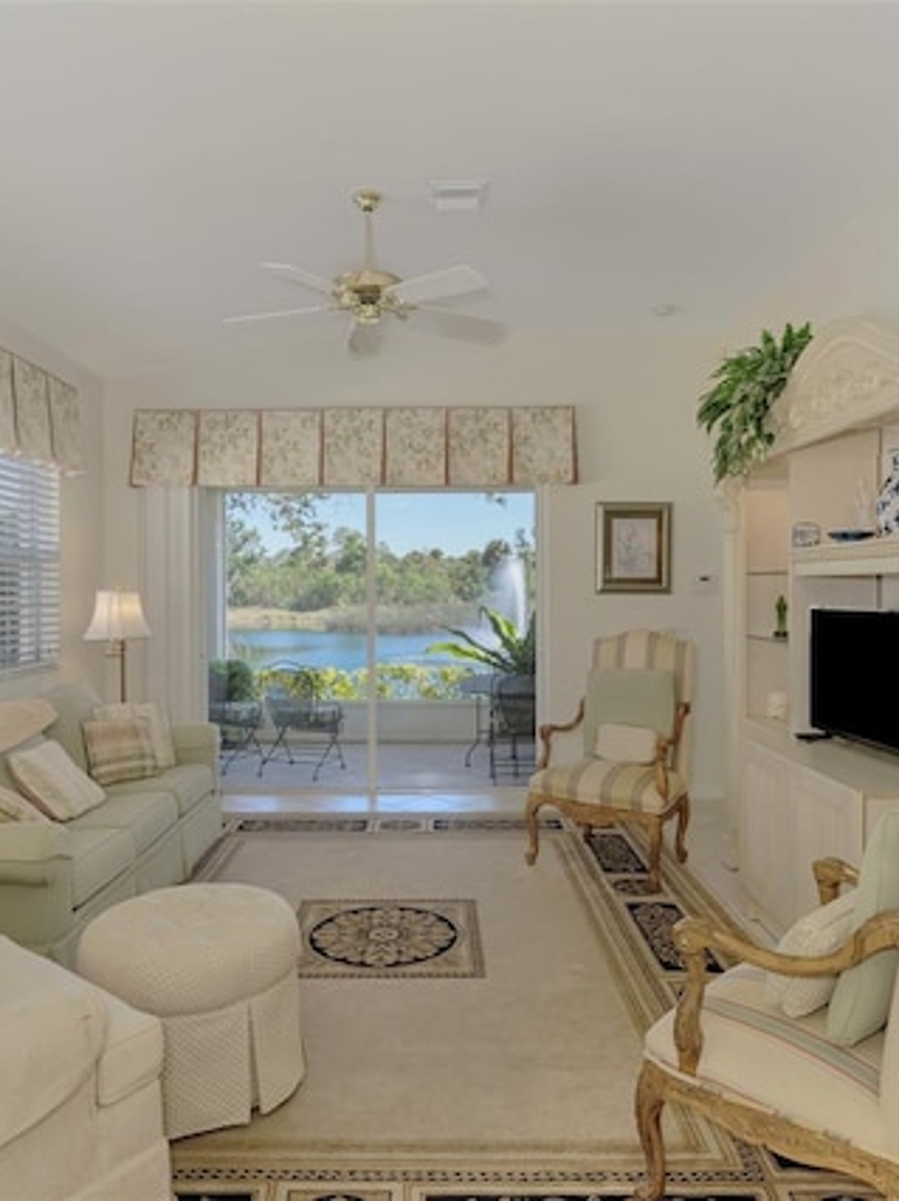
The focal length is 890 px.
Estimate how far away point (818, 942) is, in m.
1.938
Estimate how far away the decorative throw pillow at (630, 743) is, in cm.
506.2
